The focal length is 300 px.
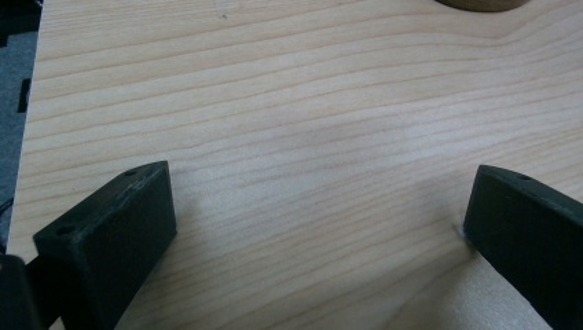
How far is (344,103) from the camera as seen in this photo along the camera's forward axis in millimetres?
118

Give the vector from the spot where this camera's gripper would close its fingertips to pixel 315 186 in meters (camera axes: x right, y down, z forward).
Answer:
(-0.002, 0.001, -0.009)

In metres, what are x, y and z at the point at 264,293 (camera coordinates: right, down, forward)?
(-0.008, 0.039, 0.090)

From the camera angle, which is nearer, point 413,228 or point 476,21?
point 413,228

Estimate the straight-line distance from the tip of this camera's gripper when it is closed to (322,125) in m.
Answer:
0.02

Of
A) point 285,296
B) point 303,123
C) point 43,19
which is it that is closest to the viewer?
point 285,296

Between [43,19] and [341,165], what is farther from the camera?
[43,19]

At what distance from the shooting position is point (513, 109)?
0.12 metres

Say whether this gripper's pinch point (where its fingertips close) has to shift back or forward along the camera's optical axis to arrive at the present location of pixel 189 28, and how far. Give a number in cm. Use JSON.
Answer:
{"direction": "forward", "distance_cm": 2.1}

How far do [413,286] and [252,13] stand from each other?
13.0cm

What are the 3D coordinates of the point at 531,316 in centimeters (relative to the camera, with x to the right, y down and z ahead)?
(7.0, 4.4, 8.6)

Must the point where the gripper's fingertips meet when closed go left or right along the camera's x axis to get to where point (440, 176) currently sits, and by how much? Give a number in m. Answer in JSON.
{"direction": "right", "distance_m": 0.043}

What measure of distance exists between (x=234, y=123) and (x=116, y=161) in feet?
0.15

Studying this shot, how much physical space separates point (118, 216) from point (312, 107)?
7.8cm

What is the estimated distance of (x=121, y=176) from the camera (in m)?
0.07

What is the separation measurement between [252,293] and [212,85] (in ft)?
0.26

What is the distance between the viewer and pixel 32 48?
78.4cm

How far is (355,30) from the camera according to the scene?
134 mm

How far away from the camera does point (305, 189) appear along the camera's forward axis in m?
0.10

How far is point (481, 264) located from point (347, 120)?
0.217ft

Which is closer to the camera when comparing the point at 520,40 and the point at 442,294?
the point at 442,294

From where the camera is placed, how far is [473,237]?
8.9cm

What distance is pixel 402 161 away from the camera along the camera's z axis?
4.24 inches

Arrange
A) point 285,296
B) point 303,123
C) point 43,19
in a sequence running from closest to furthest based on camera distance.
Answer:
1. point 285,296
2. point 303,123
3. point 43,19

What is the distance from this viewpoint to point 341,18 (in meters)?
0.14

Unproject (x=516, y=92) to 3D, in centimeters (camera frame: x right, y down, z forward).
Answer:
(9.2, -2.9, 12.1)

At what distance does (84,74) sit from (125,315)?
0.10 metres
